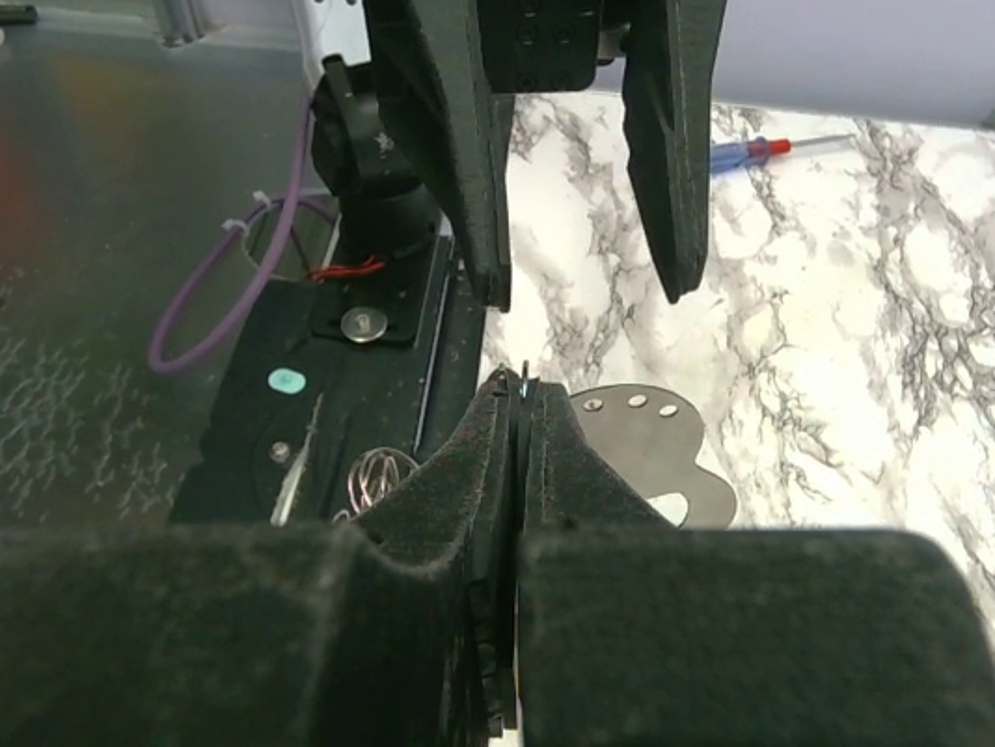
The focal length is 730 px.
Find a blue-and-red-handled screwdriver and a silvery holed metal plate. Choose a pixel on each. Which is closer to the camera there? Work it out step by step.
Blue-and-red-handled screwdriver: pixel (731, 155), depth ≈ 63.7 cm
Silvery holed metal plate: pixel (643, 429), depth ≈ 45.3 cm
Comparison: 45.3 < 63.7
Closer to the camera: silvery holed metal plate
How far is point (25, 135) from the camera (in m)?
0.593
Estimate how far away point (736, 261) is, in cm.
56.5
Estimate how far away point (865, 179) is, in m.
0.650
